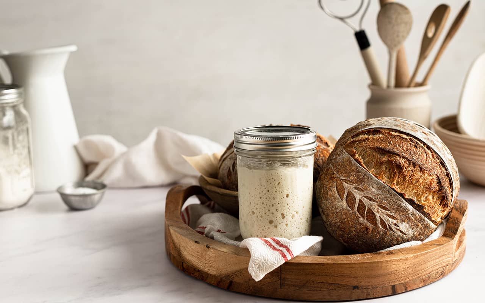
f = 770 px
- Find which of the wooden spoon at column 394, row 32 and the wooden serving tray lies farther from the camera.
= wooden spoon
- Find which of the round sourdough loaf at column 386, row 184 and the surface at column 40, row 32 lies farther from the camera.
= surface at column 40, row 32
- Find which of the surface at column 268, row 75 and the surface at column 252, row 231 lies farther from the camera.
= surface at column 268, row 75
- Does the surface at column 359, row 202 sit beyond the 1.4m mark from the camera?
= no
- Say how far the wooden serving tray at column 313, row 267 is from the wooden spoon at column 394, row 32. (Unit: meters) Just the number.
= 0.578
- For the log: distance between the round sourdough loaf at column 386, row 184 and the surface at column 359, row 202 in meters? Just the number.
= 0.039
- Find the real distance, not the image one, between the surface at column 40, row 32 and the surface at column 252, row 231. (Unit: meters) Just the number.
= 0.964
